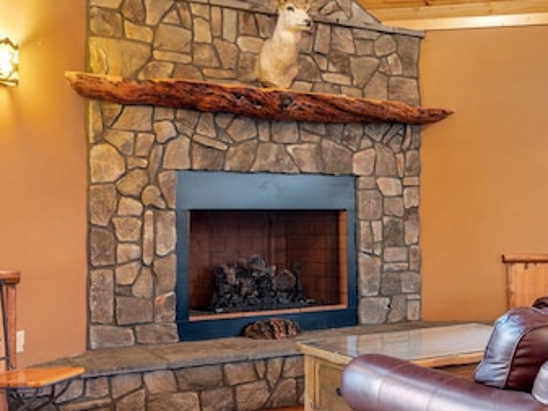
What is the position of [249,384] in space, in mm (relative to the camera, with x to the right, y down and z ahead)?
(-143, 1074, 4612)

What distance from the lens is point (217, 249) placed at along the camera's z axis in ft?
18.5

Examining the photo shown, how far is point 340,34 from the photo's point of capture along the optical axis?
220 inches

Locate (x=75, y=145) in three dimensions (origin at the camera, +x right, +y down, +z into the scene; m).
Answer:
(-1.14, -0.35, 4.63)

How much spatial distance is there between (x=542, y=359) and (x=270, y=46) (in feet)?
11.2

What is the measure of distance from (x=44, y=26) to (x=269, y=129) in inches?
60.5

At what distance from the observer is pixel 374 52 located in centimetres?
575

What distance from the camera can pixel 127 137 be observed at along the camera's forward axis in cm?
478

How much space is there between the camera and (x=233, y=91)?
189 inches

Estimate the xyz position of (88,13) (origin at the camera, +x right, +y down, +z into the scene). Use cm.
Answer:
(-109, -114, 474)

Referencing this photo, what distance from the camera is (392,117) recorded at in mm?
5528

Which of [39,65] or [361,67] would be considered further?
[361,67]

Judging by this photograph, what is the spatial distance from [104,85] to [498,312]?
11.1ft

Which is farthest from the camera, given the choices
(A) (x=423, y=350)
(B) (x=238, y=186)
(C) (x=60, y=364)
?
(B) (x=238, y=186)

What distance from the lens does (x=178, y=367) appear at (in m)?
4.39

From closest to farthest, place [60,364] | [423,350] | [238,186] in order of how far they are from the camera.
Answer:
1. [423,350]
2. [60,364]
3. [238,186]

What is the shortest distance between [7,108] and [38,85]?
0.91 ft

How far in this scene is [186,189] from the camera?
4947mm

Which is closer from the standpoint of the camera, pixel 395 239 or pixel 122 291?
pixel 122 291

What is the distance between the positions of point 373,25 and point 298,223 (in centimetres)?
160

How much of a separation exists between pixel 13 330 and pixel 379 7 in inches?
142

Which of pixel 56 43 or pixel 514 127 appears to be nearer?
pixel 56 43

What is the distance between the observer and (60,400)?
413 cm
